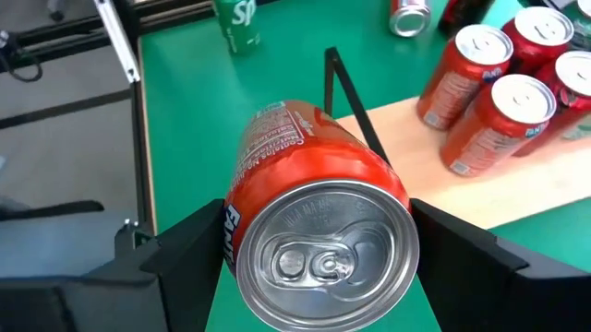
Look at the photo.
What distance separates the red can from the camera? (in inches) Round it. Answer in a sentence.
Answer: The range from the camera to the red can is 3 inches.
